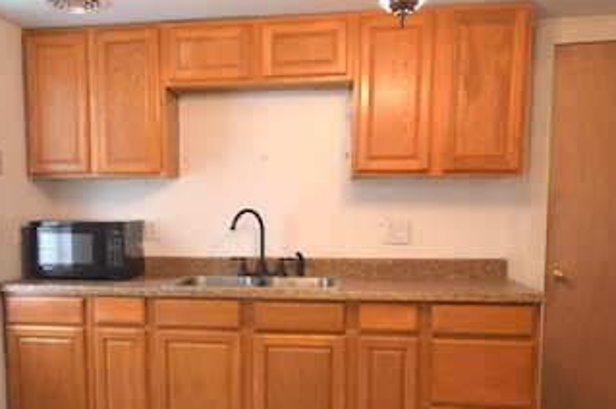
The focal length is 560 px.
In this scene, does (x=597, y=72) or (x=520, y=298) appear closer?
(x=520, y=298)

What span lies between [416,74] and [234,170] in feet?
3.41

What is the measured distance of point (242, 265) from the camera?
3.10 metres

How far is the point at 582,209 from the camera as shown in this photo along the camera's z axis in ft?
10.3

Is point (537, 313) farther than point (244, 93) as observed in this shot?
No

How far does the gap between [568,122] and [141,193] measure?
2253 mm

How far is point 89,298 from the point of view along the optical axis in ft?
8.40

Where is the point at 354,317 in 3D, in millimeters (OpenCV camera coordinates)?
(193, 518, 2581)

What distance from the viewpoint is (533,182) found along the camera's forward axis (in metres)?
3.14

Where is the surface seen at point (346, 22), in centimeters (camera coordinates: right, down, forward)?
(16, -86, 284)

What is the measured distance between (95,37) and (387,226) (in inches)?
71.8

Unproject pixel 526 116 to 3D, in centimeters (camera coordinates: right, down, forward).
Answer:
(97, -39, 287)

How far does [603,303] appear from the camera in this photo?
313 centimetres

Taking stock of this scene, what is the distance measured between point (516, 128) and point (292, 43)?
3.65 ft

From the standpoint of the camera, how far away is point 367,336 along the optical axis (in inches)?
101

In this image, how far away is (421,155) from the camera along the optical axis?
2861 millimetres

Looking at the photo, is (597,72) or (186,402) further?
(597,72)

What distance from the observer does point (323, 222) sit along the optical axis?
123 inches

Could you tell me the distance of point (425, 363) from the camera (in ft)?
8.42

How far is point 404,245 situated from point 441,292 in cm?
58

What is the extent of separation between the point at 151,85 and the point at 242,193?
2.50 ft
